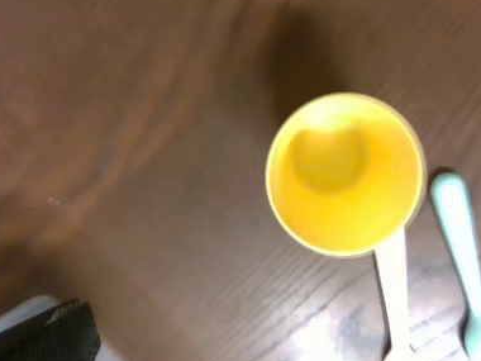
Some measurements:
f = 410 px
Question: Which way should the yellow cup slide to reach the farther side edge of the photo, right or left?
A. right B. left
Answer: B

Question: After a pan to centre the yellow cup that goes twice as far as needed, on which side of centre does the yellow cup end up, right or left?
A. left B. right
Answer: A

